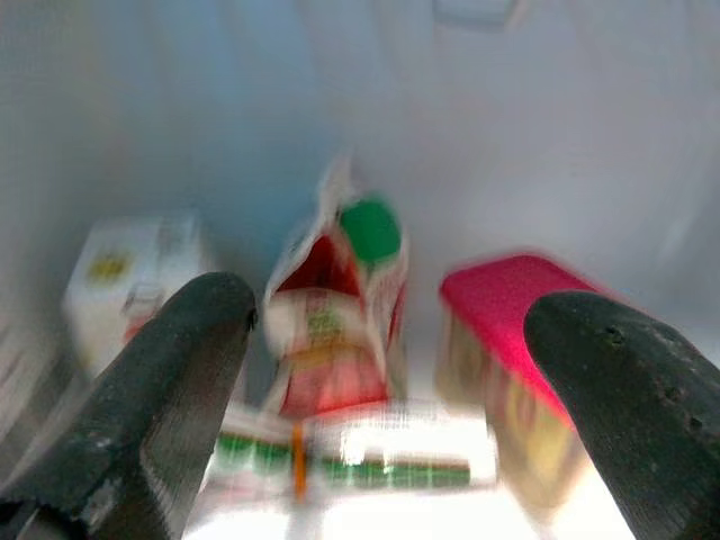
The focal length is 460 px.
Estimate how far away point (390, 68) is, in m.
0.19
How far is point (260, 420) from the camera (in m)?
0.16
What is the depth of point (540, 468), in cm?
14.6
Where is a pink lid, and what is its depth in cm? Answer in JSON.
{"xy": [491, 295], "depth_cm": 17.7}
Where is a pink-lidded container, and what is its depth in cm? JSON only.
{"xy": [486, 368], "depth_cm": 15.8}
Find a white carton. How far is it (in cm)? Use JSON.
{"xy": [136, 259], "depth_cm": 15.6}
